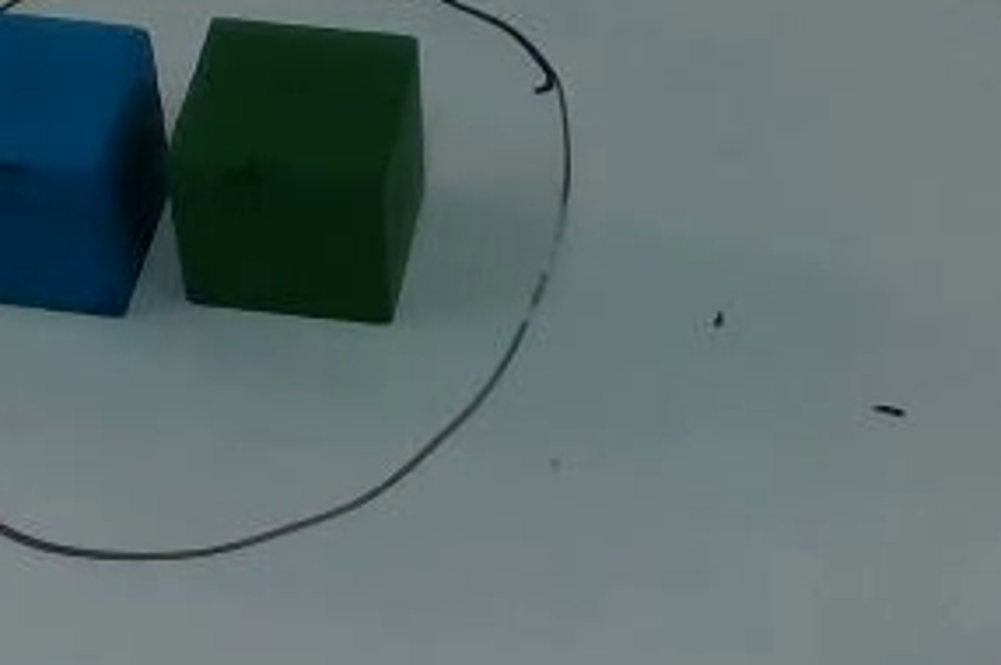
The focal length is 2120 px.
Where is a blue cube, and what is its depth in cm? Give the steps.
Position in the image: (26, 141)
Endpoints: (10, 304), (42, 19)
Size in pixels = sqrt((42 - 10)^2 + (304 - 19)^2) = 287 px
Actual size ≈ 6.8 cm
Depth = focal length * actual size / size in pixels = 2120 * 6.8 / 287 = 50.2 cm
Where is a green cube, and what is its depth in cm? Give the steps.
Position in the image: (299, 176)
Endpoints: (283, 310), (309, 31)
Size in pixels = sqrt((309 - 283)^2 + (310 - 31)^2) = 280 px
Actual size ≈ 6.5 cm
Depth = focal length * actual size / size in pixels = 2120 * 6.5 / 280 = 49.2 cm
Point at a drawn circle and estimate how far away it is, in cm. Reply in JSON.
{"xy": [477, 19], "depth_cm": 58.1}
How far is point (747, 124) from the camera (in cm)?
54.9
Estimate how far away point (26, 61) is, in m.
0.496
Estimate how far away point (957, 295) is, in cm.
50.7
